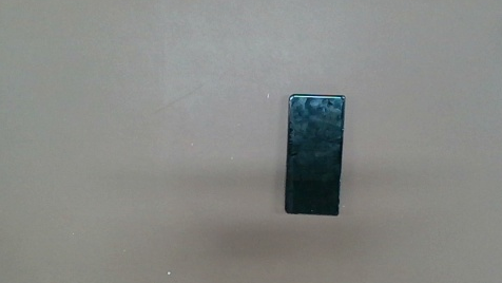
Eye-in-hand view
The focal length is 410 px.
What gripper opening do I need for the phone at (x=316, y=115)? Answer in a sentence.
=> That'd be about 7.1 centimeters.
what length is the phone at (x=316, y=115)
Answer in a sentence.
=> It measures roughly 15.4 centimeters.
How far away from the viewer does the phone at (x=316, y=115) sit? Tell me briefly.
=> 52.2 centimeters, roughly.
